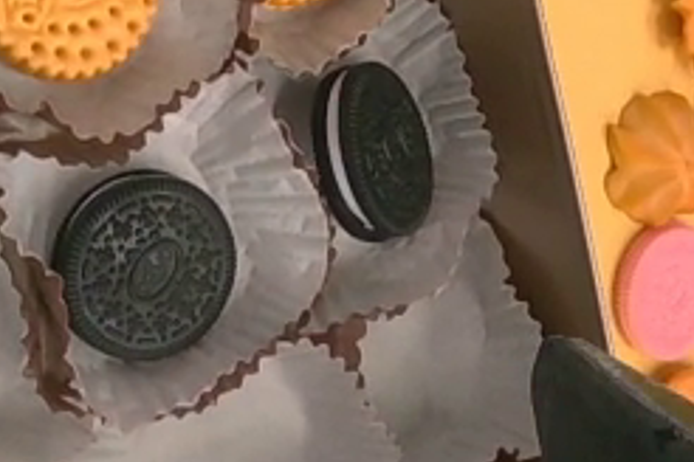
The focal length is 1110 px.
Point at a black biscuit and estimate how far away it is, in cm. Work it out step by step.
Pixel: (373, 156)
Edge pixels: (355, 67), (390, 238)
Span in the image = √((390 - 355)² + (238 - 67)²) = 175 px
True span ≈ 4.3 cm
Distance = focal length · true span / span in the image = 1110 · 4.3 / 175 = 27.3 cm
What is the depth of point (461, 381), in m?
0.304
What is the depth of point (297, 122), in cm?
27.3
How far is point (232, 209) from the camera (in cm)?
27.5
